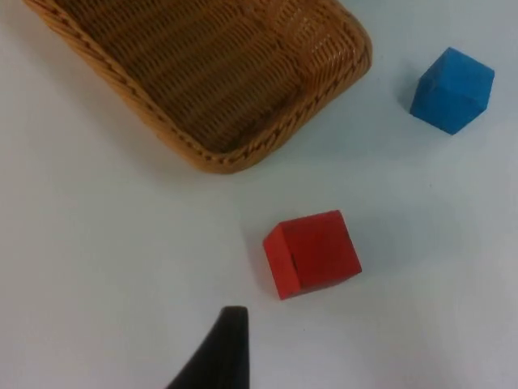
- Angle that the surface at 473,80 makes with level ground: 1°
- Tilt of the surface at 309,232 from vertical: 88°
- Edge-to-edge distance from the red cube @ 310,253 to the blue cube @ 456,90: 16 cm
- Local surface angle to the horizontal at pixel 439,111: 89°
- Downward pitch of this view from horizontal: 63°
